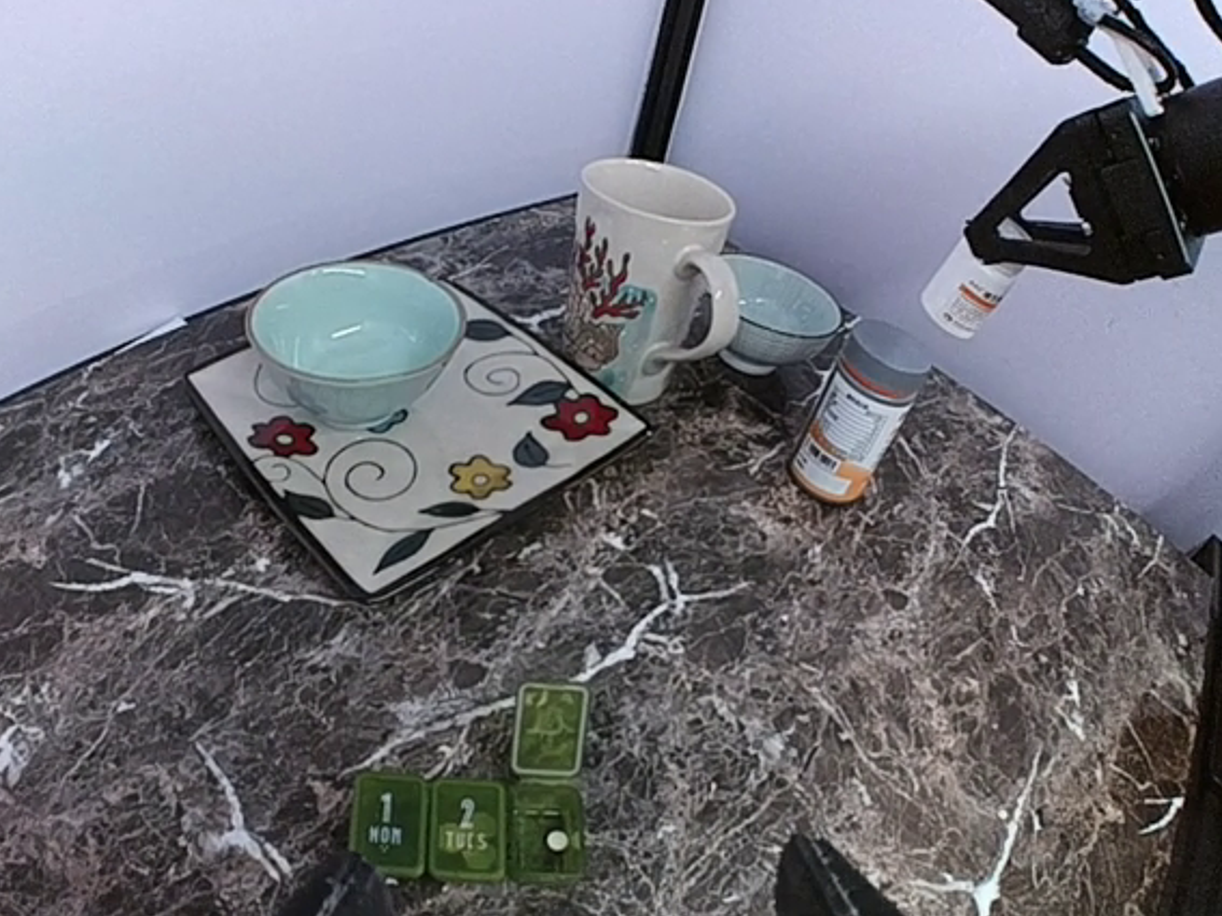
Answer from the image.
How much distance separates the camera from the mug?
374 millimetres.

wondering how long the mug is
154 millimetres.

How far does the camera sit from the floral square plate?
435 millimetres.

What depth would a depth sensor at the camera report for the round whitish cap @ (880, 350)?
378 millimetres.

